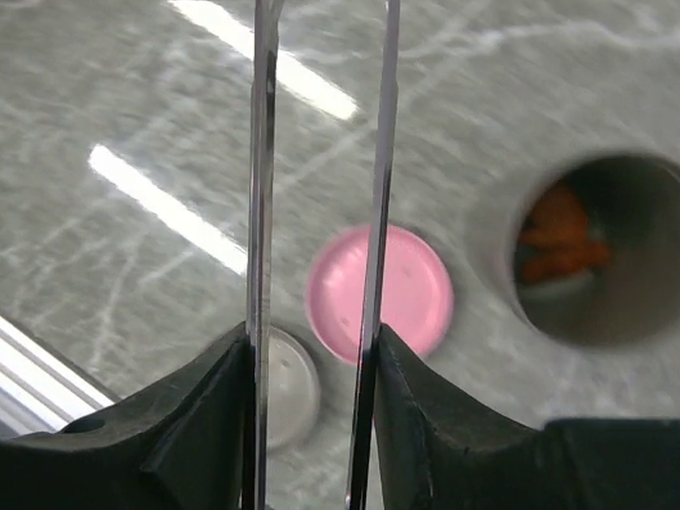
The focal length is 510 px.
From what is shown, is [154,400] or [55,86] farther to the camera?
[55,86]

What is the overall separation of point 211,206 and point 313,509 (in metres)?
0.286

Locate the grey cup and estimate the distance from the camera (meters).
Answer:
(669, 239), 0.288 meters

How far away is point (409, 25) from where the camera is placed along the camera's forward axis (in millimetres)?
398

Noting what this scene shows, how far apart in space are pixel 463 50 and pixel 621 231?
0.587ft

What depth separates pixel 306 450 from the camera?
1.459ft

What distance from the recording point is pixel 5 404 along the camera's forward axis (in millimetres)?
475

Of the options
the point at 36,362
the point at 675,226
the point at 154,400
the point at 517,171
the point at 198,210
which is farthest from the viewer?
the point at 36,362

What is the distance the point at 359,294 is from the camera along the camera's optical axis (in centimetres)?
41.5

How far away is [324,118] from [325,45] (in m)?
0.057

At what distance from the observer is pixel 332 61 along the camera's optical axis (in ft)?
1.339

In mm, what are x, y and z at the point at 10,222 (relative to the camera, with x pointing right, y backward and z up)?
(-303, -457, 30)

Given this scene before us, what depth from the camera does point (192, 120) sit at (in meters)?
0.426

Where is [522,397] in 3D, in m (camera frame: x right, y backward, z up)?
(0.151, -0.417, -0.118)

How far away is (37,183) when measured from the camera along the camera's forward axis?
0.449 meters

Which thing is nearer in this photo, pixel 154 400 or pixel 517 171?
pixel 154 400

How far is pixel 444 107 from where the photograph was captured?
0.401 m

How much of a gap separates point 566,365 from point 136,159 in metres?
0.400
